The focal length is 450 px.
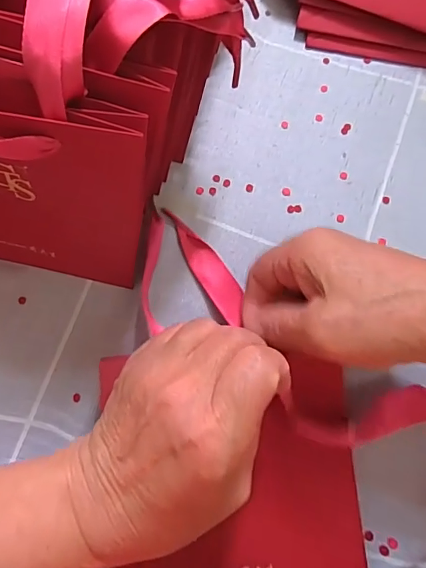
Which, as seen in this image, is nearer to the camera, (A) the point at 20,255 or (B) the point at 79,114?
(B) the point at 79,114

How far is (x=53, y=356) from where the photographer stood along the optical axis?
0.919 ft

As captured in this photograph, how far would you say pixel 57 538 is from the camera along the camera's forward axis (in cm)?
21.1

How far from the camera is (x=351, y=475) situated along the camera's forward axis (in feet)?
0.931

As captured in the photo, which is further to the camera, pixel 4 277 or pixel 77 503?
pixel 4 277

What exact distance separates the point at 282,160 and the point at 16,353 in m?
0.221

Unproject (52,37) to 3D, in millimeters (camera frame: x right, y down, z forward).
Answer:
(-64, -99, 157)

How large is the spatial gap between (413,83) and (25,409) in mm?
356

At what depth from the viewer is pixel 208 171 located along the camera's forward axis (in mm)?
309

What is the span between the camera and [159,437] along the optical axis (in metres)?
0.203

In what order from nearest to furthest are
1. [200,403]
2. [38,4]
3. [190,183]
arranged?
[38,4]
[200,403]
[190,183]

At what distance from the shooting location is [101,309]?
286 millimetres

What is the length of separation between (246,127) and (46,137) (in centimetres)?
18.1

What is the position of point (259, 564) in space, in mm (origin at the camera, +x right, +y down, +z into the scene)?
(21, 147, 279)

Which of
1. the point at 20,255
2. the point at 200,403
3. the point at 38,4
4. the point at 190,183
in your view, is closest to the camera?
the point at 38,4

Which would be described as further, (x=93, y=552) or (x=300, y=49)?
(x=300, y=49)

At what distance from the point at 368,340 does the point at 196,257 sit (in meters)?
0.118

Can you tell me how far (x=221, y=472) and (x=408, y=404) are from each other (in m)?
0.144

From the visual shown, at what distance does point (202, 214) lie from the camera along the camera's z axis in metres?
0.304

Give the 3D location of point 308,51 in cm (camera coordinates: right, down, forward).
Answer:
(7.4, -18.3, 33.5)

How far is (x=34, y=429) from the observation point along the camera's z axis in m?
0.275

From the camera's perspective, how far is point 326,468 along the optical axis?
0.284 metres

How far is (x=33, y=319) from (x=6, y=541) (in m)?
0.118
